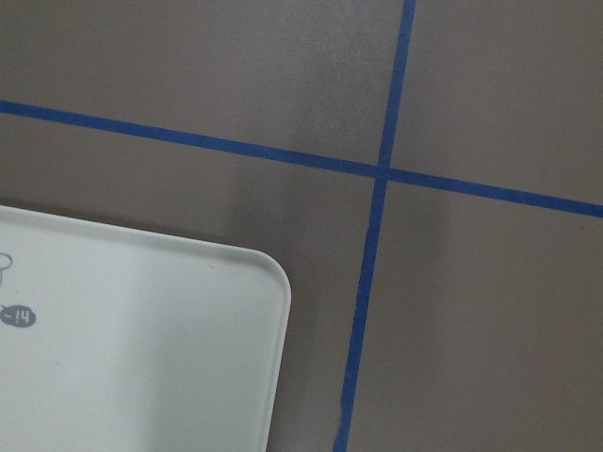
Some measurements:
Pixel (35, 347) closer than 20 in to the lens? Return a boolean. True
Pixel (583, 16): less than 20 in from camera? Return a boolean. True
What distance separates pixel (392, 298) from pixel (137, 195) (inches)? 8.6 in
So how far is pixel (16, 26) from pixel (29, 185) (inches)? 5.4 in
